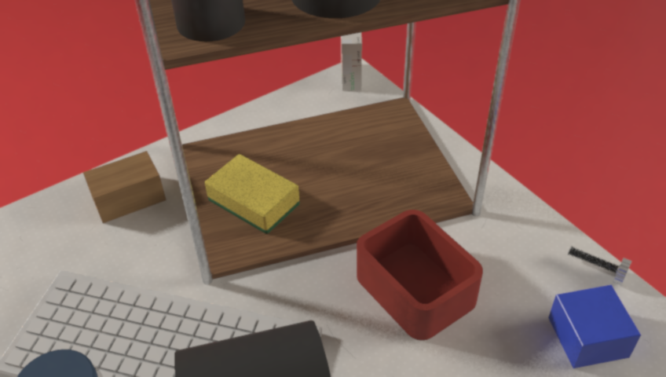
[request] Estimate how far from the lens the box at (x=593, y=326) is. (Unit: feet) Reply in plain English.
[reply] I'd say 2.3 feet.
[request] Depth reading at the bin at (x=418, y=272), in feet? Reply in plain English.
[reply] 2.6 feet or so.
[request] Depth reading at the bolt at (x=604, y=264), in feet? Reply in plain English.
[reply] It's 2.5 feet away.
[request] How far away from the viewer does pixel (x=15, y=228) sit, in feet? Reply in plain English.
[reply] 2.8 feet.
[request] Is pixel (x=386, y=21) or pixel (x=266, y=86) the nearer one? Reply in plain English.
[reply] Pixel (x=386, y=21) is in front.
